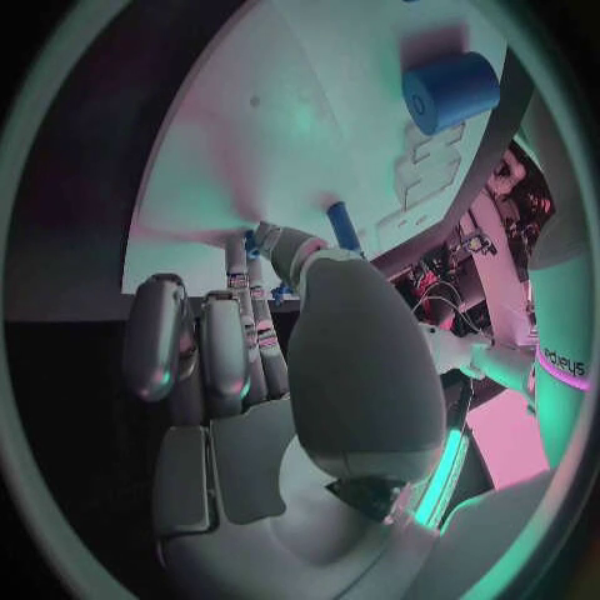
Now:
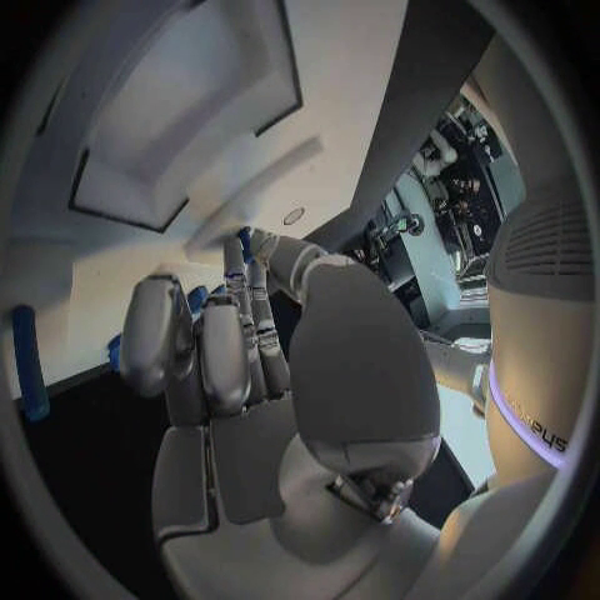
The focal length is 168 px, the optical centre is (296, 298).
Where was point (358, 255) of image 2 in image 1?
[436, 266]
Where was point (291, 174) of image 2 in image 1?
[430, 200]
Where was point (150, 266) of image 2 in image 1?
[364, 227]
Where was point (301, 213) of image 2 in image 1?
[422, 220]
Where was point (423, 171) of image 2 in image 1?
[494, 188]
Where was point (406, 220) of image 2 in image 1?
[479, 239]
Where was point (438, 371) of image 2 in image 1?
[500, 370]
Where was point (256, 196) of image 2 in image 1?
[416, 207]
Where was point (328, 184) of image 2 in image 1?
[438, 205]
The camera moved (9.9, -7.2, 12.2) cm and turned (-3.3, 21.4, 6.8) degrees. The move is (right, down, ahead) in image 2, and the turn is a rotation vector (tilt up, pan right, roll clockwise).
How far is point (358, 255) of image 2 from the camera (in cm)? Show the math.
Match in image 1: (436, 266)
Lens distortion: too large to triangulate
Depth by eye: about 63.0 cm
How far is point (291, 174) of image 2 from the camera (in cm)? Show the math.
Match in image 1: (430, 200)
Lens distortion: too large to triangulate
Depth by eye: about 9.9 cm
